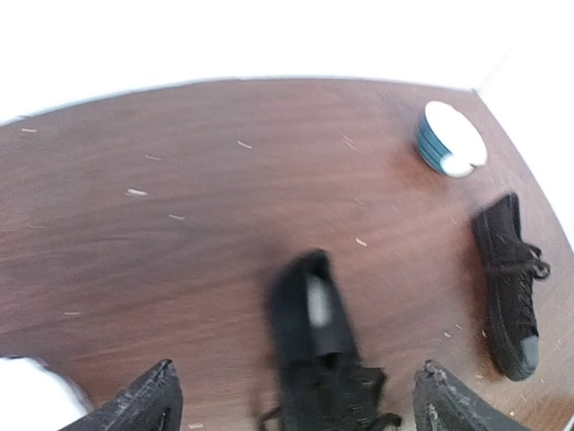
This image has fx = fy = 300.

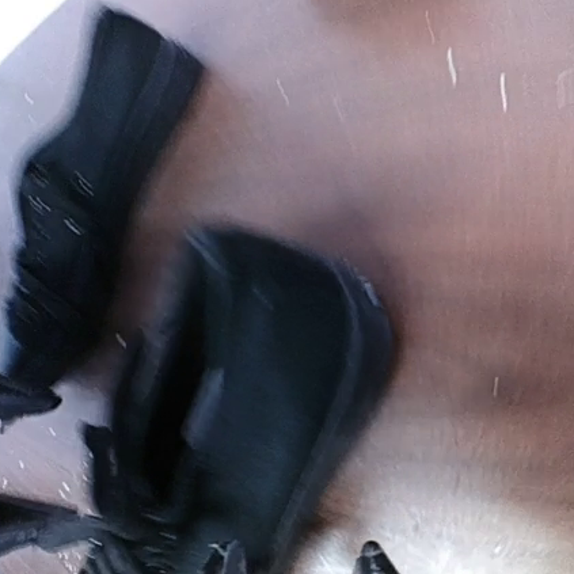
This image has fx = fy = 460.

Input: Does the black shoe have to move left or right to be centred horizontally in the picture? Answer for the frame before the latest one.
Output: left
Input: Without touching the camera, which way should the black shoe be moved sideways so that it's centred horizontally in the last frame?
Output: right
